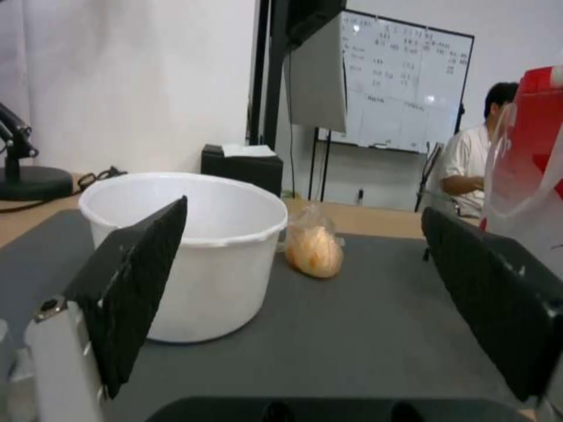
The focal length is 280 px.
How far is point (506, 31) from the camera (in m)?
2.973
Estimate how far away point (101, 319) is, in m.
0.071
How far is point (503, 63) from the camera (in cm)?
303.8
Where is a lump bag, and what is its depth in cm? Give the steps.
Pixel: (314, 249)
Endpoints: (291, 263), (333, 230)
Apparent span = sqrt((333 - 291)^2 + (263 - 230)^2) = 53 px
Actual span: about 8.1 cm
Depth = focal length * actual span / apparent span = 280 * 8.1 / 53 = 42.8 cm
